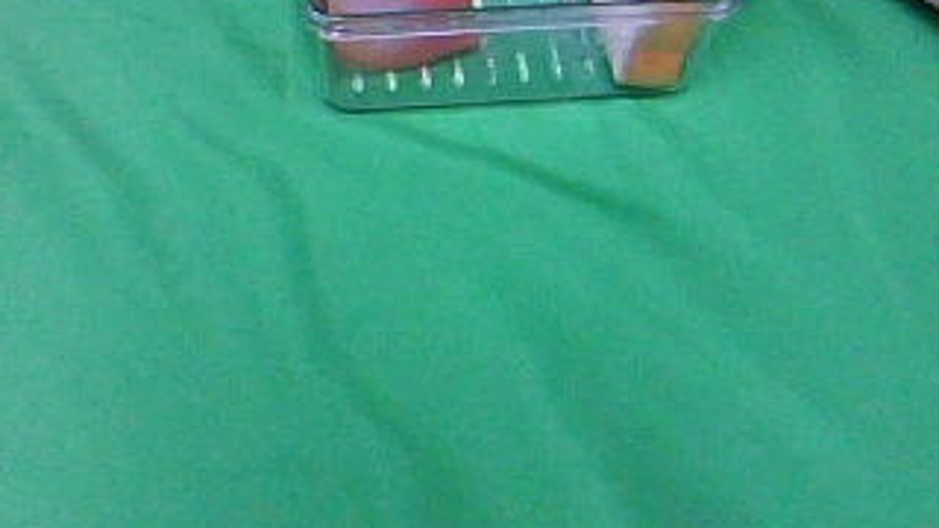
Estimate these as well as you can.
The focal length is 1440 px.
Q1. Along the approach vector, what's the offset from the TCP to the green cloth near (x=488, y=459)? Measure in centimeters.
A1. 22.3cm from the fingertips.

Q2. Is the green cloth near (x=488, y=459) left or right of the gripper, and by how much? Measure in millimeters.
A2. Around 18mm to the right.

